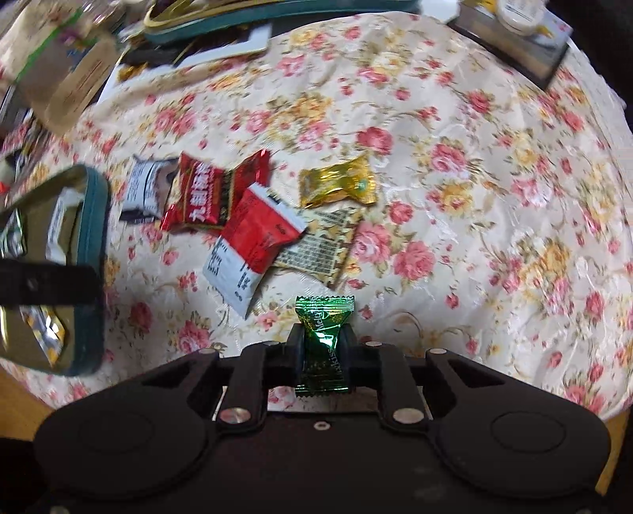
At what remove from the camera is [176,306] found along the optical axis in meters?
0.204

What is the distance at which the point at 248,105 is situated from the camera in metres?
0.231

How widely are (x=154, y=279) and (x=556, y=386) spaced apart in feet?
1.080

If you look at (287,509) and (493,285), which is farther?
(493,285)

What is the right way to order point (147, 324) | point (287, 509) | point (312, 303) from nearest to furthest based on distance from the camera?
1. point (287, 509)
2. point (312, 303)
3. point (147, 324)

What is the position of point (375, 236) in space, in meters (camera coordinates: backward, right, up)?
(-0.196, 0.034, 0.015)

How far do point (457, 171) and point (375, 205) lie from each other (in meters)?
0.070

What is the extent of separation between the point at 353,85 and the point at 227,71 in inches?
5.20

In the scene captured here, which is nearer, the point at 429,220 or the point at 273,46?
the point at 429,220

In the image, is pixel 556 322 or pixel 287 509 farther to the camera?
pixel 556 322

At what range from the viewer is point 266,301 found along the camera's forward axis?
0.639ft

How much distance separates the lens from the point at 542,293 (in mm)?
172

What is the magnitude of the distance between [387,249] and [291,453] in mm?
160

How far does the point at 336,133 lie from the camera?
212 millimetres

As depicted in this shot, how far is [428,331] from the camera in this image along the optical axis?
17.9cm

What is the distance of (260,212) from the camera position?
0.175 m

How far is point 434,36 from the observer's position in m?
0.212

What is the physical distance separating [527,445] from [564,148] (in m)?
0.270

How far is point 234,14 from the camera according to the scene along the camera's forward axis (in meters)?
0.205

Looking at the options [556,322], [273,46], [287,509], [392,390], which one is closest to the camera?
[287,509]

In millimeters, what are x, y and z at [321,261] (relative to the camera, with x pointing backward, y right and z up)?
(-183, -2, -2)

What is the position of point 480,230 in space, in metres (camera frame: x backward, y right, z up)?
(-0.186, 0.109, 0.020)

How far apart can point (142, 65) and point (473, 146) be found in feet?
1.262
